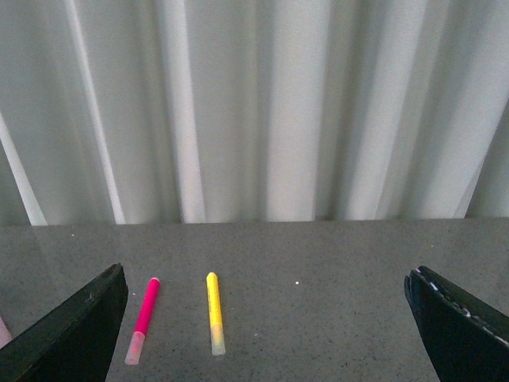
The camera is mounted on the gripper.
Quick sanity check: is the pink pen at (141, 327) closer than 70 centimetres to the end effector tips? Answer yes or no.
yes
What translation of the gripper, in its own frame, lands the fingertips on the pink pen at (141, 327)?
left: 12.4 centimetres, down: 28.5 centimetres, forward: 21.7 centimetres
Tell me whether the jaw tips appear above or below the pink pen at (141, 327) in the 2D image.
above
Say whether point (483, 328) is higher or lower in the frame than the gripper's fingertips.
lower
